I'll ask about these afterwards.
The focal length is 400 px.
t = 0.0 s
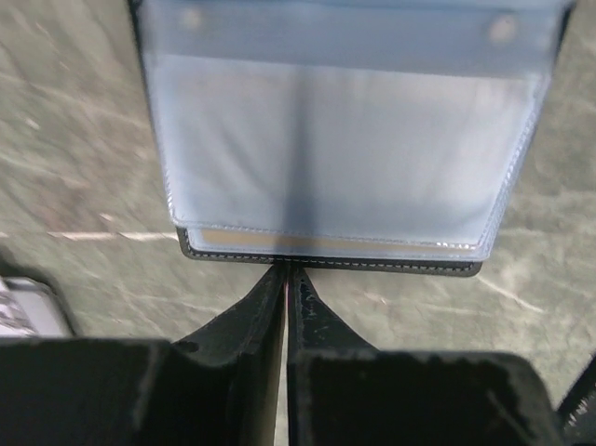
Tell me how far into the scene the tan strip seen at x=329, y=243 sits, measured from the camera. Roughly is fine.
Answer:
Around 128 millimeters.
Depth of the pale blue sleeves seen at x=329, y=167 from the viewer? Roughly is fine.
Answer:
Around 111 millimeters.
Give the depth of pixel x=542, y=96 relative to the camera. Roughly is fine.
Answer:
Depth: 102 millimeters.
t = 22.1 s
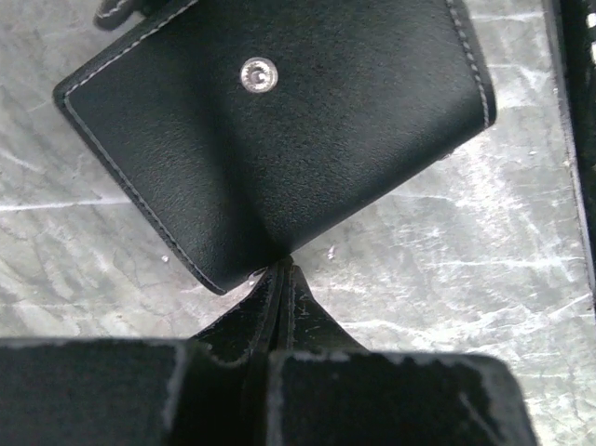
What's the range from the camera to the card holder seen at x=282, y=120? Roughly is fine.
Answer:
Its depth is about 113 millimeters.
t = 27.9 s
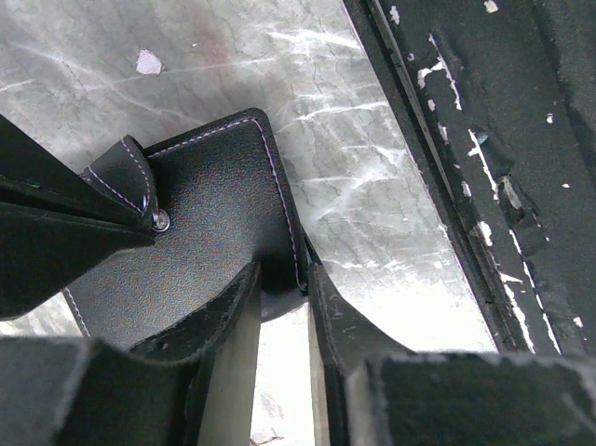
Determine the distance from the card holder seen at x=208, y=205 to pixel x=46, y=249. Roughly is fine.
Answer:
approx 65 millimeters
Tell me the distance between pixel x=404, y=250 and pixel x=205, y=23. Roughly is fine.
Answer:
Somewhere around 111 millimeters.
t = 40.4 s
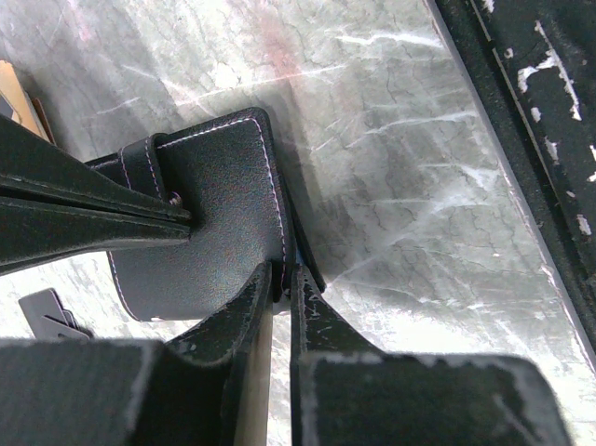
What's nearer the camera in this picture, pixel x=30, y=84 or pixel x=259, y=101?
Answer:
It's pixel x=259, y=101.
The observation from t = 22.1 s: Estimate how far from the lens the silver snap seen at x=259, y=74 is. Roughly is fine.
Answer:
It's about 108 millimeters away.
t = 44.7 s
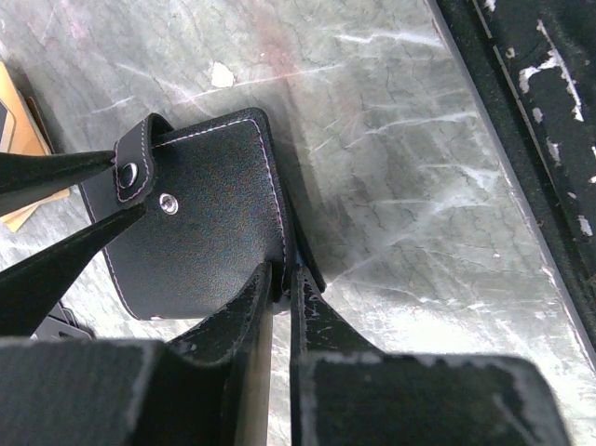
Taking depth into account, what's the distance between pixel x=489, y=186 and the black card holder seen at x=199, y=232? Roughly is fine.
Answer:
Close to 104 millimeters.
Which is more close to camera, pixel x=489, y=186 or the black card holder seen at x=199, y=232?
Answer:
That would be pixel x=489, y=186.
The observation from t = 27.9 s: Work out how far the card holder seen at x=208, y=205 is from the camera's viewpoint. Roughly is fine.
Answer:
About 149 millimeters from the camera.
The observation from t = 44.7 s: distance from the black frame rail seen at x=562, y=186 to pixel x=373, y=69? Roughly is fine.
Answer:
I'd say 62 millimeters.
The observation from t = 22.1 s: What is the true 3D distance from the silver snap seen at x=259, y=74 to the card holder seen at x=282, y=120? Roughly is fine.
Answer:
About 14 millimeters apart.
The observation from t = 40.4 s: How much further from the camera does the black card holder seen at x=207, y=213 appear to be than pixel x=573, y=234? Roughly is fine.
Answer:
51 millimeters more distance.
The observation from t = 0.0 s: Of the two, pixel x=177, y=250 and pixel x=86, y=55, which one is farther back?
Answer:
Pixel x=177, y=250, it's more distant.
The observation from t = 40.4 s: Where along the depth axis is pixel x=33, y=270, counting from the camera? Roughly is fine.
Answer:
Around 271 millimeters.
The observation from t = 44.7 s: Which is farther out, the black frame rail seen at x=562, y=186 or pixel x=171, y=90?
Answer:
Pixel x=171, y=90, I'd say.
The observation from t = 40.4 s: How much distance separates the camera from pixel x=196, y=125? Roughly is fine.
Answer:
155 millimeters, roughly.
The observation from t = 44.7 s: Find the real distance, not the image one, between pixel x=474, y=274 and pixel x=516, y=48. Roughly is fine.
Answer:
My estimate is 66 millimeters.
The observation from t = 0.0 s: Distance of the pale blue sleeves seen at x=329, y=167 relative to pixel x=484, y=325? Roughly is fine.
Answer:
Just about 104 millimeters.
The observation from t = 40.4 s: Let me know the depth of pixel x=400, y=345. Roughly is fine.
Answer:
147 millimeters or so.
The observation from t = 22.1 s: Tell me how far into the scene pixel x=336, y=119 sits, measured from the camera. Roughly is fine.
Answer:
I'd say 113 millimeters.
